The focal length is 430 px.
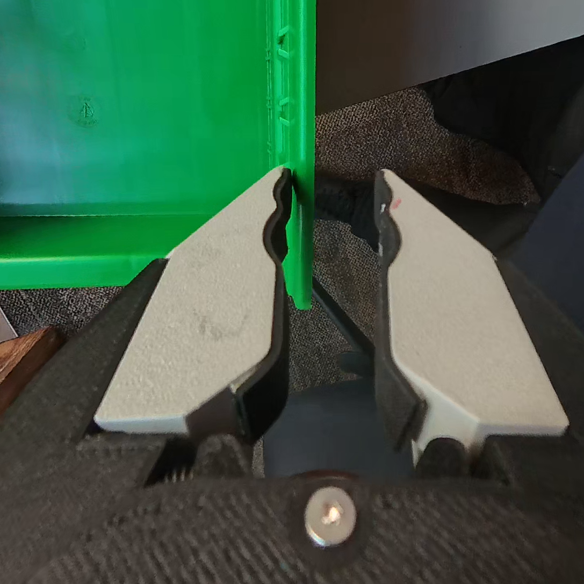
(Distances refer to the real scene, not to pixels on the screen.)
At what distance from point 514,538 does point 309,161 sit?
0.111 meters

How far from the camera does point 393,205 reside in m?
0.108

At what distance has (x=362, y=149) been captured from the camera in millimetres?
893

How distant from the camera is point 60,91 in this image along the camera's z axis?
0.210 meters

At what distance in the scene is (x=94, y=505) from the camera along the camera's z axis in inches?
2.47

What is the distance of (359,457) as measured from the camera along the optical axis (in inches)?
25.16

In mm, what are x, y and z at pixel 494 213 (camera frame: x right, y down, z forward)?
(161, -63, 322)

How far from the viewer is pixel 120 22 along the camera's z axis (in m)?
0.195

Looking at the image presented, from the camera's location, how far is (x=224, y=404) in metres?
0.072

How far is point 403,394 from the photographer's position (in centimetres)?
7.4

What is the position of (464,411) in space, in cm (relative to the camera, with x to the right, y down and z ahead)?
(2.6, 1.7, 6.6)

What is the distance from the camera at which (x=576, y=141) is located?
0.775ft

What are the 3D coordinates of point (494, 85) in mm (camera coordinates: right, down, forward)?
(217, -219, 409)
